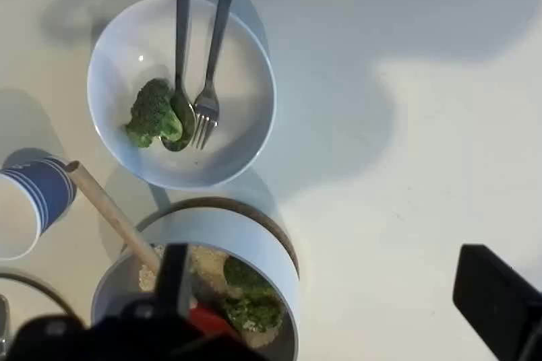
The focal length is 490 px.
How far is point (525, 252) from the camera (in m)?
0.508
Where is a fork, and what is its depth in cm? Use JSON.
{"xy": [207, 99], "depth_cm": 49.9}
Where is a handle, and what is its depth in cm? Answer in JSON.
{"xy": [85, 181], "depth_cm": 35.5}
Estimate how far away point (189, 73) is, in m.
0.498
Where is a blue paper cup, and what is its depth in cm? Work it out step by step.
Pixel: (13, 200)
Edges: (7, 167), (27, 252)
Size in pixels = sqrt((27 - 7)^2 + (252 - 167)^2) = 87 px
Real size: about 8.3 cm
Depth = focal length * real size / size in pixels = 490 * 8.3 / 87 = 46.7 cm
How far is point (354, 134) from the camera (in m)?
0.493
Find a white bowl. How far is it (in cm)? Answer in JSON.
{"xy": [133, 52], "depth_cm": 49.9}
